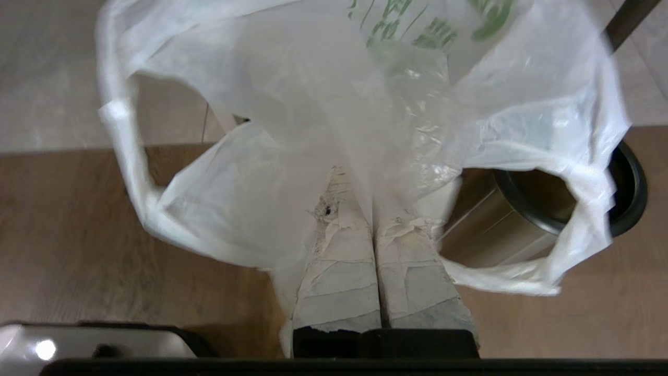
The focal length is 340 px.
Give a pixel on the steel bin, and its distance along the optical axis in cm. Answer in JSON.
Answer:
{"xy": [500, 230], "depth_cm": 54.2}

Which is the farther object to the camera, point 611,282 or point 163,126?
point 163,126

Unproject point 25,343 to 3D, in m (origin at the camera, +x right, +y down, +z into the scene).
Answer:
(-0.572, 0.290, 0.620)

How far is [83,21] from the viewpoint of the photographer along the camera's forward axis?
1.04 meters

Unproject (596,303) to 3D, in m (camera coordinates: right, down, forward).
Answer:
(0.550, 0.241, 0.689)

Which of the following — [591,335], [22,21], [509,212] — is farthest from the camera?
[22,21]

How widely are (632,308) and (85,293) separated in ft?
3.73

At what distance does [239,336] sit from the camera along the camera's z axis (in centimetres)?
65.6

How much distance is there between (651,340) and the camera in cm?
65.1

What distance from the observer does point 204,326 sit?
0.66 m

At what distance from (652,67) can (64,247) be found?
170.0 cm

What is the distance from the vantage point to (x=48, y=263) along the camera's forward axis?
2.355 ft

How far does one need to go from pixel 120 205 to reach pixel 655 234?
48.80 inches

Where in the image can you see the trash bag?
(365, 104)

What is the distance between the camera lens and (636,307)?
683 mm

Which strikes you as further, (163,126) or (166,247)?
(163,126)

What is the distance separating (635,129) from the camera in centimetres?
89.9

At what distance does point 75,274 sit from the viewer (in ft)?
2.32
